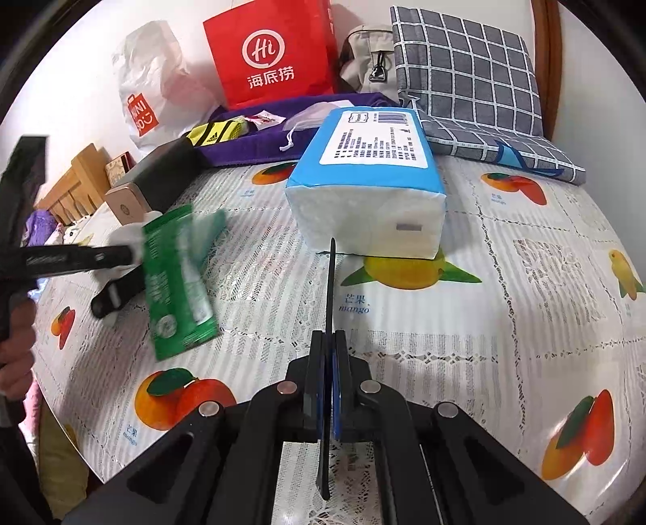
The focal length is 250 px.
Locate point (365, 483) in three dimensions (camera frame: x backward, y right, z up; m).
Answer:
(-0.082, 0.017, -0.094)

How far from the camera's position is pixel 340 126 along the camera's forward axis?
0.579 feet

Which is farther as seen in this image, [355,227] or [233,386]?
[355,227]

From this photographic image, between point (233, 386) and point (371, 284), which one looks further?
point (371, 284)

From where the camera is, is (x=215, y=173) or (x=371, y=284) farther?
(x=215, y=173)

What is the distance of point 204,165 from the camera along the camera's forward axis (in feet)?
0.964

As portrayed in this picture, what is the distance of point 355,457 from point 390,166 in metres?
0.150

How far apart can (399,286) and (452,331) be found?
0.136 feet

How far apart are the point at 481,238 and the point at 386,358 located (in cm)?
11.8

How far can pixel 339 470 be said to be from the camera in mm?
88

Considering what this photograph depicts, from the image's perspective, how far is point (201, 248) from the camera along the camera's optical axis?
0.601ft

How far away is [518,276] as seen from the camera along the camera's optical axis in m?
0.135

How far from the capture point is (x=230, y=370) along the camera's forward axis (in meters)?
0.125

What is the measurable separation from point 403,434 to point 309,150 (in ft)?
0.536

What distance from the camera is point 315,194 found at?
13.0 centimetres

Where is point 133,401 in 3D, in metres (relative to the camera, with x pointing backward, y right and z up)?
(-0.113, -0.132, -0.086)

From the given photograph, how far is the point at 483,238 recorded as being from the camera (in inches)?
6.31
